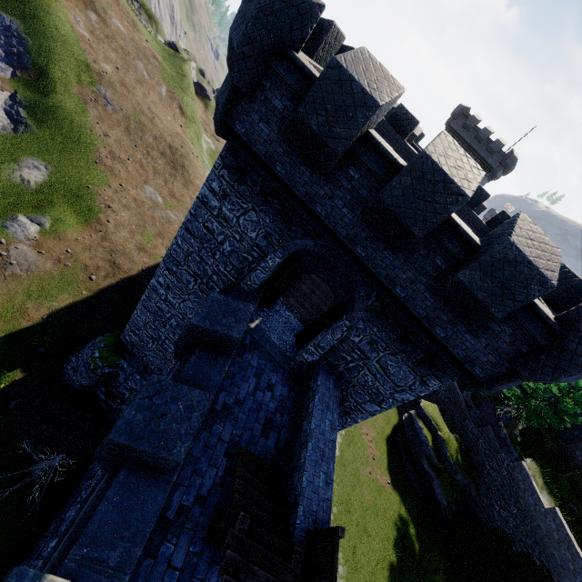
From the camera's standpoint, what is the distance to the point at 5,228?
1745cm

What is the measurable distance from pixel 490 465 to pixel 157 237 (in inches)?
1302

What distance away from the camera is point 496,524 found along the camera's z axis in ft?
72.6

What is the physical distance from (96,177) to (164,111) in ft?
44.5

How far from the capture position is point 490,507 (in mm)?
22844

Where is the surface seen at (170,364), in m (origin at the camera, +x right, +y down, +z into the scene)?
(-5.84, 3.55, 14.10)

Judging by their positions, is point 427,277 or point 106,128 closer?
point 427,277

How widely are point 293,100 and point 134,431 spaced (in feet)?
25.1

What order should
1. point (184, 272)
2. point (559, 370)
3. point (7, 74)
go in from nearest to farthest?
point (559, 370) → point (184, 272) → point (7, 74)

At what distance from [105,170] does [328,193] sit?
24329 millimetres

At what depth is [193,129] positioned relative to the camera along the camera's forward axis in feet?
116

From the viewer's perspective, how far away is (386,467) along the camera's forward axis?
23.8 meters

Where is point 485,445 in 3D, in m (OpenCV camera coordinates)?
(16.71, 13.27, 25.05)

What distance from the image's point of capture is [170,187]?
27.9 meters

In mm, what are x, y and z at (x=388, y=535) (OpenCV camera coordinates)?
(6797, 16978, 20234)

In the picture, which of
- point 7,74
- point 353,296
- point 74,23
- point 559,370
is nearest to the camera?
point 559,370

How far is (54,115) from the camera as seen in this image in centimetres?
2272

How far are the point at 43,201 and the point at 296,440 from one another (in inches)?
915

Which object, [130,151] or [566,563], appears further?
[130,151]

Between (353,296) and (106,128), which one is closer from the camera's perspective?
(353,296)

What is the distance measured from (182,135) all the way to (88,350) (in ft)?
85.5

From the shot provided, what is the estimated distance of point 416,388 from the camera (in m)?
9.21

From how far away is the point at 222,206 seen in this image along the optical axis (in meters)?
9.28
